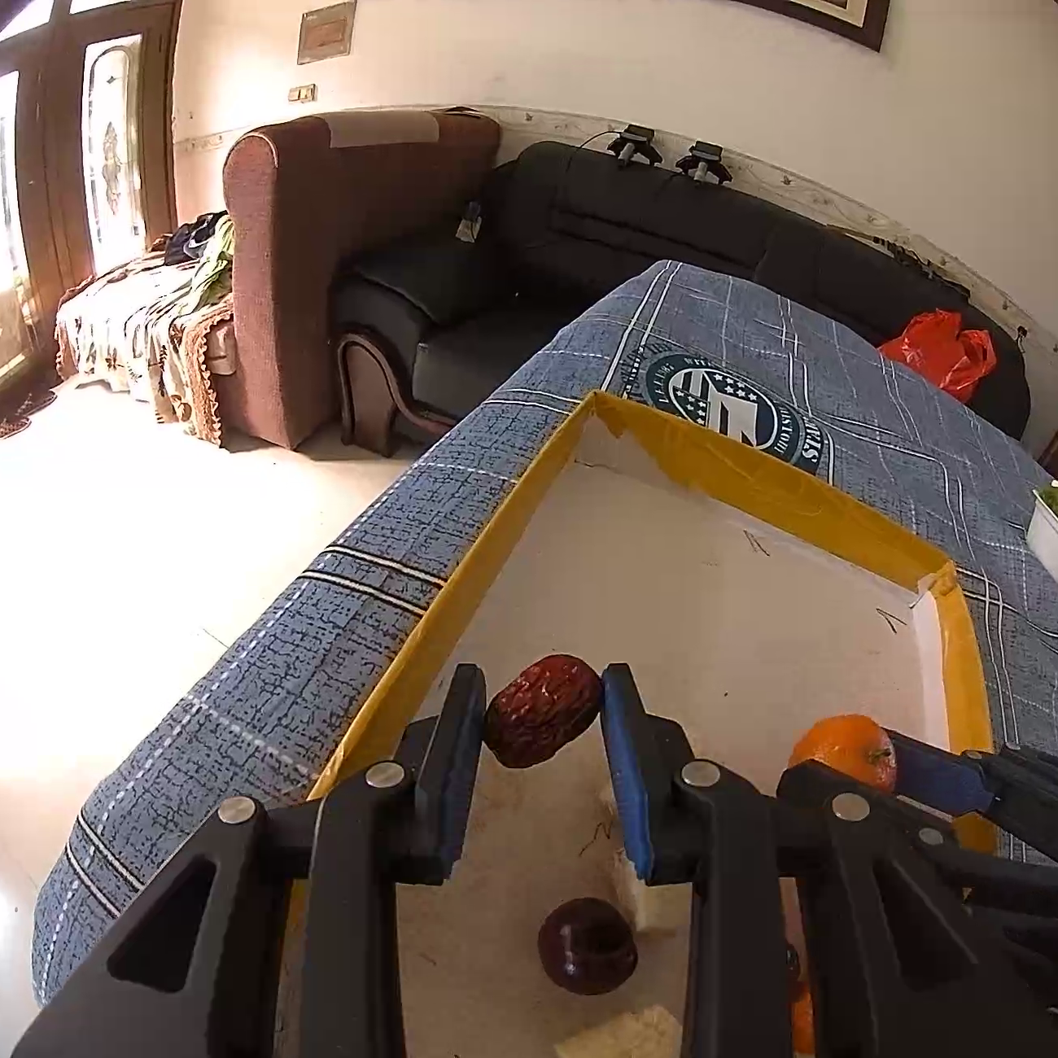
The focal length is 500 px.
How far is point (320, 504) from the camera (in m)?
1.214
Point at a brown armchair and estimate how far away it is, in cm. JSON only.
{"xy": [334, 243], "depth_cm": 96.5}
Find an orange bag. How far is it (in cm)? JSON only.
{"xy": [944, 349], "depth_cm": 78.2}
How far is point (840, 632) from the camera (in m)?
0.215
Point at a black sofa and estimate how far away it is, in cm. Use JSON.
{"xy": [708, 219], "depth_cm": 113.3}
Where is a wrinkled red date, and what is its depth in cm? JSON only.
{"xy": [543, 710], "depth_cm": 10.8}
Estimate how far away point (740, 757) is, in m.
0.166
